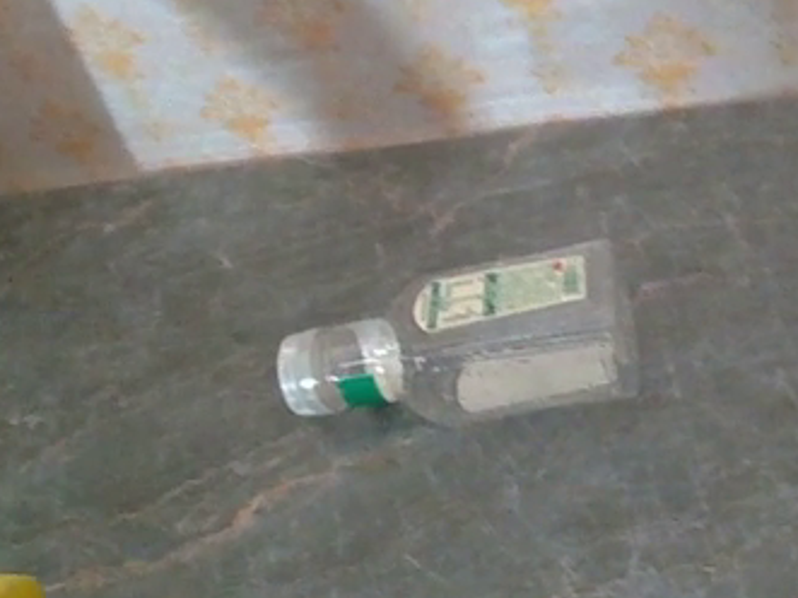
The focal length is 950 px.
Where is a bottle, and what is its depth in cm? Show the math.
Location: (521, 333)
Endpoints: (278, 376), (630, 315)
Size in the image = sqrt((630 - 278)^2 + (376 - 315)^2) = 357 px
True size: about 16.2 cm
Depth = focal length * true size / size in the image = 950 * 16.2 / 357 = 43.1 cm
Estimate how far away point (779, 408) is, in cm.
40.5
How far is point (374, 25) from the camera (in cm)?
57.5
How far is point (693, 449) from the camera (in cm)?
40.1
